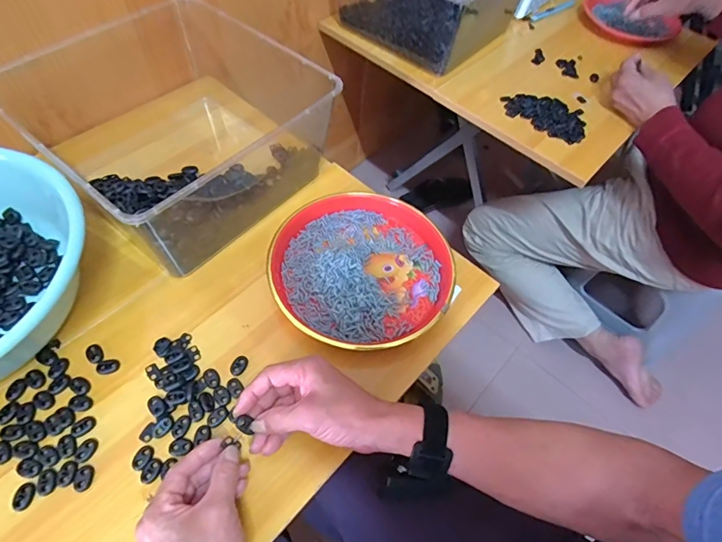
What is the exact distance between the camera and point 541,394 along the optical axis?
946 mm

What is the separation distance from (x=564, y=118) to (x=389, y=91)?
70.9cm

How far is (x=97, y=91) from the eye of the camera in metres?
0.603

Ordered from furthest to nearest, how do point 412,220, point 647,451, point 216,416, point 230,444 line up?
point 412,220 > point 216,416 > point 230,444 > point 647,451

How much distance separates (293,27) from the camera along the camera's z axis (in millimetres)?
772

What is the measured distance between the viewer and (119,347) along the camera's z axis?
1.548 ft

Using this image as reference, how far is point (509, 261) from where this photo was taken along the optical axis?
932 mm

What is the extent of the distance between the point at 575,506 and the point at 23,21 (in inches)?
29.02

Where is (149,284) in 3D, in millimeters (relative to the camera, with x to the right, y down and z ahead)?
(-253, 16, 525)

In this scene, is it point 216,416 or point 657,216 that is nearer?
point 216,416

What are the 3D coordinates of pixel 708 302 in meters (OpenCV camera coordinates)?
(0.838, 0.076, 1.056)

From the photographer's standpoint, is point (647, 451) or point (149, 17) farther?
point (149, 17)

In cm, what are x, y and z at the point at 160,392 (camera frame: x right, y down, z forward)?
(-20.0, 12.1, 43.6)

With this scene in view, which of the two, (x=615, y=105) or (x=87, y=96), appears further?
(x=615, y=105)

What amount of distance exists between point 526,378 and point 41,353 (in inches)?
34.39

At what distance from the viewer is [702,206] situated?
2.005 ft

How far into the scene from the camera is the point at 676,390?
1133 millimetres

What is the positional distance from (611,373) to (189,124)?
954 mm

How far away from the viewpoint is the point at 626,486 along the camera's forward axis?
0.340 metres

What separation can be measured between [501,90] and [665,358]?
865 millimetres

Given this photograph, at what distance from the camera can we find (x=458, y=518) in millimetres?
406

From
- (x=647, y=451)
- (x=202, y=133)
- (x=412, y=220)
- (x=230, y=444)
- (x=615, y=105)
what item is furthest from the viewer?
(x=615, y=105)

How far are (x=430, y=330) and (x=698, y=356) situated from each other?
978 millimetres
